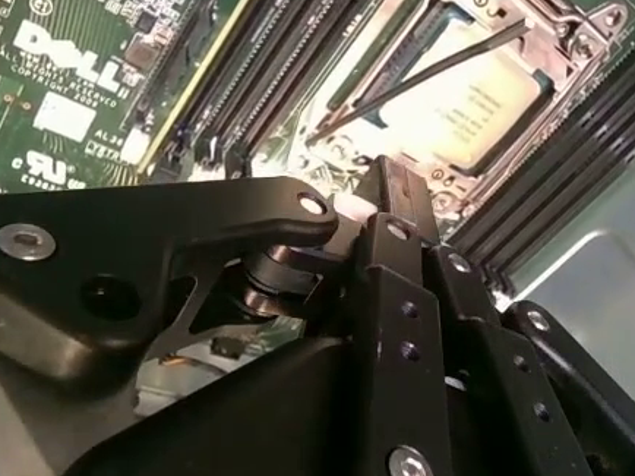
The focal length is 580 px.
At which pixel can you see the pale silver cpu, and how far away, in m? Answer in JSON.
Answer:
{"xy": [468, 110], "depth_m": 0.177}

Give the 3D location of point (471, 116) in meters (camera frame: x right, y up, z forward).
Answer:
(0.049, 0.039, 0.179)

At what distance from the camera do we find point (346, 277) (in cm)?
11.1

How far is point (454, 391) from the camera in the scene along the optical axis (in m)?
0.088

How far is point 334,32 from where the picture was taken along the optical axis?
0.160 meters

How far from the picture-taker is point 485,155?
0.191m

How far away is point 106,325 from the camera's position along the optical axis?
68mm

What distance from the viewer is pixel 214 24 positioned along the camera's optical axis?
152 millimetres

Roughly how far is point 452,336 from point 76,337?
0.196 ft

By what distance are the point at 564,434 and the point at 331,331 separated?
43mm

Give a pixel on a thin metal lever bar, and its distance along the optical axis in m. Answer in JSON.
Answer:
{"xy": [419, 79], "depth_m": 0.169}

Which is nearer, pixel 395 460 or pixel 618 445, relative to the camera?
pixel 395 460

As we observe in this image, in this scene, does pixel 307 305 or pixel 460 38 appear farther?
pixel 460 38

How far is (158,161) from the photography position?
0.536 feet

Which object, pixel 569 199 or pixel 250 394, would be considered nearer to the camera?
pixel 250 394

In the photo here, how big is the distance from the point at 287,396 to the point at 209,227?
3.0cm

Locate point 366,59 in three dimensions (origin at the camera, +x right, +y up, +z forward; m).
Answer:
(0.014, 0.052, 0.166)

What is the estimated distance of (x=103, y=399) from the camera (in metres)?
0.071

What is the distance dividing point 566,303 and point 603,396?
138mm
